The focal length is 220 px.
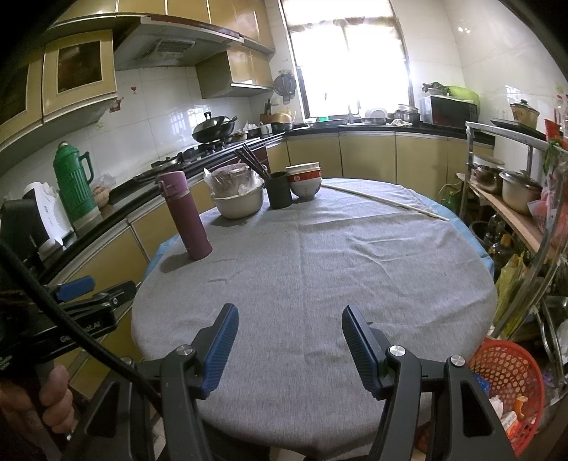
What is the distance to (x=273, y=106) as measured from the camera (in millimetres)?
1917

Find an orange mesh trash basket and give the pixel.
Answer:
[511, 383]

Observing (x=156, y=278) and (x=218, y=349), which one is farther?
(x=156, y=278)

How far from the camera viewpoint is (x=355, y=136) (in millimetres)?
1405

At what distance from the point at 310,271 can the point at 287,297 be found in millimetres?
74

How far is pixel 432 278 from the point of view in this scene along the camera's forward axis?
0.33 m

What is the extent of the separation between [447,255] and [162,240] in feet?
2.83

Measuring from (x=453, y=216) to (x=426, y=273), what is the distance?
291 millimetres

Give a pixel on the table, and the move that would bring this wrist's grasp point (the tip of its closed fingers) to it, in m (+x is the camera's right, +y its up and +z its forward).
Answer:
(320, 270), offset (0.060, -0.002, 0.281)

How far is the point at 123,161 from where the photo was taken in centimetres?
92.2

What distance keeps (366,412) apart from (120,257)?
742mm

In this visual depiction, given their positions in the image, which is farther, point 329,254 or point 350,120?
point 350,120

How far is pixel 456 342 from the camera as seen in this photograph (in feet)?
0.70

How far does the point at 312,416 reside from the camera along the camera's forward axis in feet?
0.64

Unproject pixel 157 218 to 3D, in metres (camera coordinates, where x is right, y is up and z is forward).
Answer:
(-0.467, 0.111, 0.679)

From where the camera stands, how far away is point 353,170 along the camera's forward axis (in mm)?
1548

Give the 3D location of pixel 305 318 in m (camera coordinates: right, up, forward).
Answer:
(0.027, -0.105, 0.321)

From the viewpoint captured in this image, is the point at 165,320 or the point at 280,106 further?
the point at 280,106

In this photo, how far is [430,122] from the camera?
123.5 centimetres
